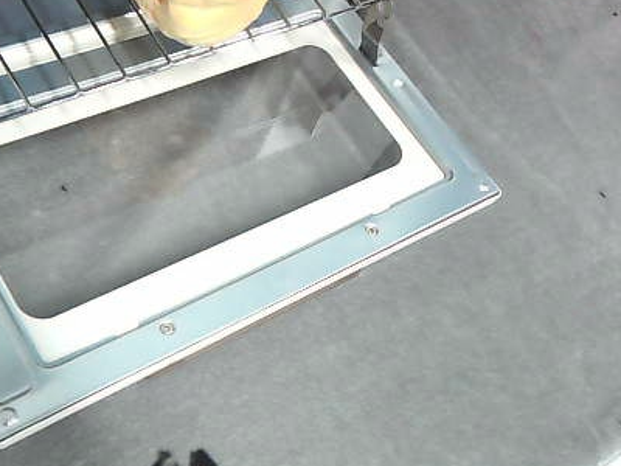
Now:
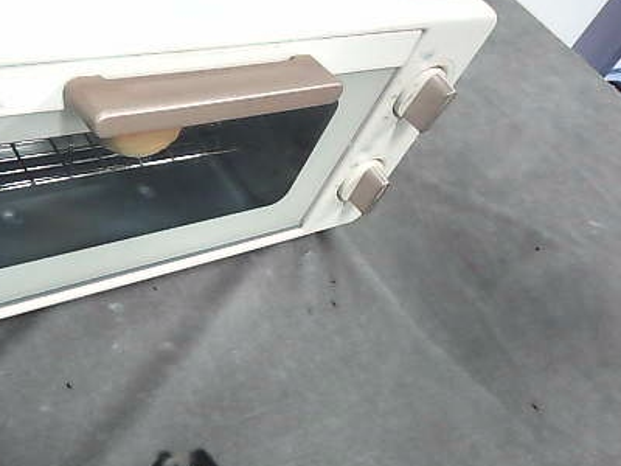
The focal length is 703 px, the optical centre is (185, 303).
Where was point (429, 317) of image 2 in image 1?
[483, 98]
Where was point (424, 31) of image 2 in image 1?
out of view
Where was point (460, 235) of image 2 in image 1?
[524, 0]
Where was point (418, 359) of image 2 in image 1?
[469, 146]
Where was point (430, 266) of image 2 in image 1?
[487, 38]
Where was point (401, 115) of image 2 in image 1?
out of view
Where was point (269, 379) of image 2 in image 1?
[294, 175]
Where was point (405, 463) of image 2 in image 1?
[450, 261]
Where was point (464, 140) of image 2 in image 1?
out of view
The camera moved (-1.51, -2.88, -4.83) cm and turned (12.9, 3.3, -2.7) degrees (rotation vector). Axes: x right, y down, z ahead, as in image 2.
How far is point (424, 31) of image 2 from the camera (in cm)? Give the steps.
In image 1: out of view, so can't triangulate
Estimated depth ≈ 38.8 cm
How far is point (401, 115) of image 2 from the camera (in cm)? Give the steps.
In image 1: out of view, so can't triangulate
Estimated depth ≈ 44.3 cm
